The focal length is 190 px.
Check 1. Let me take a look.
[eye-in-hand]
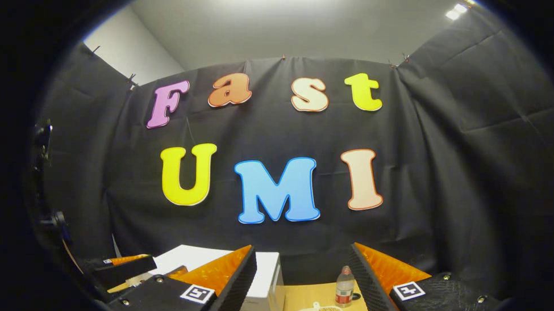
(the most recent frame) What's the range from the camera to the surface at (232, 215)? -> Estimated at 0.737 m.
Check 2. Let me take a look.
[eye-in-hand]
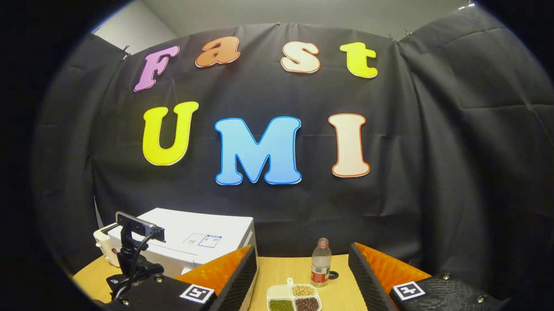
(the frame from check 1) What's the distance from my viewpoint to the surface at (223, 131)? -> The depth is 0.822 m.
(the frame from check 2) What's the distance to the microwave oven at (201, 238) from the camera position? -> It's 0.385 m away.
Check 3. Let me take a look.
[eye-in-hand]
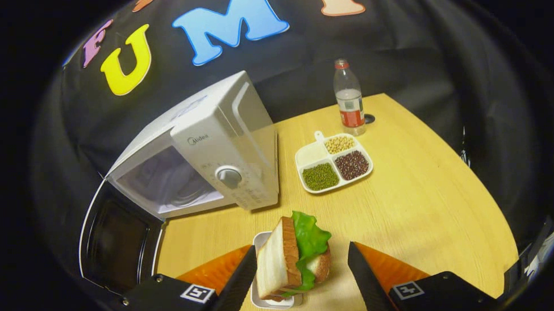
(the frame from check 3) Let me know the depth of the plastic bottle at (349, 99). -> The depth is 0.361 m.
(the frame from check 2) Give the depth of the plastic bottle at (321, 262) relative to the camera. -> Approximately 0.425 m.
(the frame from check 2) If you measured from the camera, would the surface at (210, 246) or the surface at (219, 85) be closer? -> The surface at (210, 246) is the nearer one.
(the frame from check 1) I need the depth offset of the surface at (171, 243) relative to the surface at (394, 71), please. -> Close to -0.152 m.
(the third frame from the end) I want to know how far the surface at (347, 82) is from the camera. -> I'd say 0.870 m.
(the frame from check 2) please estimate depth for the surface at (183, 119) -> Depth: 0.714 m.
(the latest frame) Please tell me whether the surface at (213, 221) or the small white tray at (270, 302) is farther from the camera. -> Probably the surface at (213, 221).
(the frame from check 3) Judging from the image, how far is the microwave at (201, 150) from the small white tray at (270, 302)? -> My estimate is 0.285 m.
